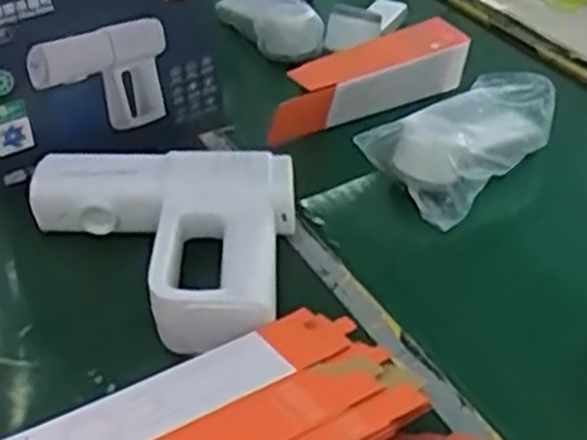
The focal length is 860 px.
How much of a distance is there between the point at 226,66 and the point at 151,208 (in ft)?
1.356

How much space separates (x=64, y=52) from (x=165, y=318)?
0.254m

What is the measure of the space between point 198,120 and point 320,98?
0.122 metres

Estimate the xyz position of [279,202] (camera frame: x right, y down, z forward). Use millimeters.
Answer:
(-12, -14, 686)

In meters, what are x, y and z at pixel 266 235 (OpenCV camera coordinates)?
(-0.021, 0.012, 0.686)

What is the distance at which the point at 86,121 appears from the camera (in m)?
0.769

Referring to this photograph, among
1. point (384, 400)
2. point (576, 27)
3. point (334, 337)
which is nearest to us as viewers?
point (384, 400)

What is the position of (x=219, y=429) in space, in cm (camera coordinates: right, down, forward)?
(-4.2, 12.0, 50.7)

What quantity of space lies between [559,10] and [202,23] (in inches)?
21.22

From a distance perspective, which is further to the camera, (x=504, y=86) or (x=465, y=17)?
(x=465, y=17)

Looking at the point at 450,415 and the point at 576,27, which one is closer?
the point at 450,415

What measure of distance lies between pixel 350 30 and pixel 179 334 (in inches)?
18.57

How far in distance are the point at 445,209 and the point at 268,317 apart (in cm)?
22.5

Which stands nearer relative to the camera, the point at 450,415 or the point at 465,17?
the point at 450,415

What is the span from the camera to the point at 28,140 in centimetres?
75.0

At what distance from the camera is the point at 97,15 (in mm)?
711

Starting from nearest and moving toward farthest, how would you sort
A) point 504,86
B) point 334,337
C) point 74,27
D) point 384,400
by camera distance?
point 384,400 < point 334,337 < point 74,27 < point 504,86

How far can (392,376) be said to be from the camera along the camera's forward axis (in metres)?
0.527

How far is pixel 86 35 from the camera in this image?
2.356ft

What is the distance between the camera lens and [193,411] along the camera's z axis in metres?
0.531

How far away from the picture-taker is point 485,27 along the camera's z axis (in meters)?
1.092

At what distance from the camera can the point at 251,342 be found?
0.578 metres

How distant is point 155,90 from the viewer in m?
0.794
